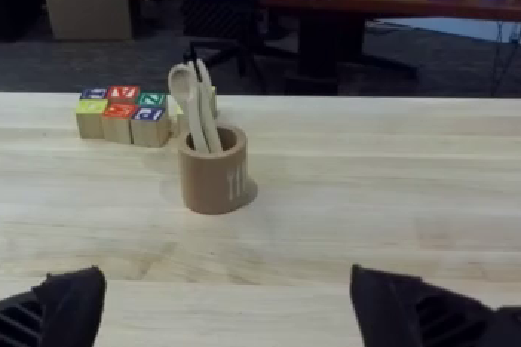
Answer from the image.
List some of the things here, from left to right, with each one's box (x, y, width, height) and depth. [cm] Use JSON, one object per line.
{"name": "wooden alphabet block", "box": [76, 99, 32, 40], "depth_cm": 55.1}
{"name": "wooden alphabet block", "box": [102, 104, 35, 40], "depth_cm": 54.6}
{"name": "wooden alphabet block", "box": [107, 86, 34, 18], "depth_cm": 58.2}
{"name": "wooden alphabet block", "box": [131, 107, 40, 40], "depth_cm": 53.9}
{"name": "wooden alphabet block", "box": [137, 92, 31, 18], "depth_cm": 56.9}
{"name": "wooden spoon", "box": [168, 64, 43, 90], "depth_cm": 45.5}
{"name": "brown wooden cup", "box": [178, 126, 77, 89], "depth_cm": 44.7}

